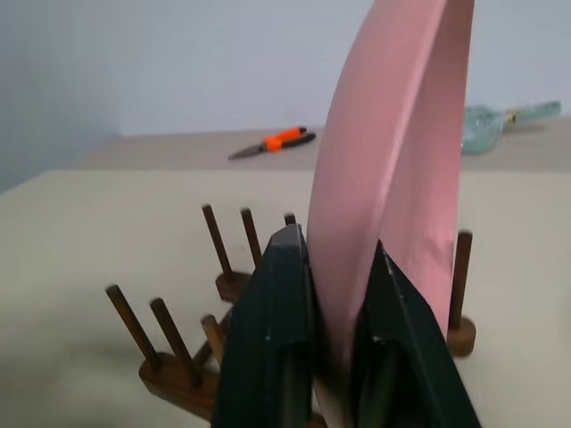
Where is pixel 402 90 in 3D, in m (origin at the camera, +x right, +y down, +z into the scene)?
(0.021, -0.021, 0.060)

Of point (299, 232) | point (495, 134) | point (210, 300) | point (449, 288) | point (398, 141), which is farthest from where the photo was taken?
point (495, 134)

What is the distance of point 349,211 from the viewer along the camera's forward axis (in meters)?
0.06

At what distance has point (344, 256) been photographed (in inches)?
2.42

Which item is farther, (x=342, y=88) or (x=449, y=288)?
(x=449, y=288)

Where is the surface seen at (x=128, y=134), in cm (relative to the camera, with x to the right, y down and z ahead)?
(-37.3, -19.5, 86.0)

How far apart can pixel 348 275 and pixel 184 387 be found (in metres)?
0.21

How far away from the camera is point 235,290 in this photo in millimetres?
296

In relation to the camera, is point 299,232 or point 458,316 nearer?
point 299,232

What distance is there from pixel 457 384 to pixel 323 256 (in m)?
0.03

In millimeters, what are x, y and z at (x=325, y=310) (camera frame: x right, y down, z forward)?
(8, 18, 65)

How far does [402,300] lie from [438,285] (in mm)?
144

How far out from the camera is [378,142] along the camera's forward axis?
60 mm

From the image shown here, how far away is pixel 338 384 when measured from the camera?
0.209 ft

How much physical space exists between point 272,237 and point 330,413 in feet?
0.12

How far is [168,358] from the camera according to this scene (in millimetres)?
247

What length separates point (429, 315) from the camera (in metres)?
0.06

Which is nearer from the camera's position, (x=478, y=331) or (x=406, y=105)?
(x=406, y=105)

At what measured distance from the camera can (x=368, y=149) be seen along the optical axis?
0.06 meters

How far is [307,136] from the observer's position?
64.3 centimetres

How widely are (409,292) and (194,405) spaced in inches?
7.88

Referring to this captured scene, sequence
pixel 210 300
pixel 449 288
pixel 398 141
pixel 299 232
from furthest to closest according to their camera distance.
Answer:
pixel 210 300
pixel 449 288
pixel 299 232
pixel 398 141

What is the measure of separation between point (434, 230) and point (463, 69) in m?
0.08
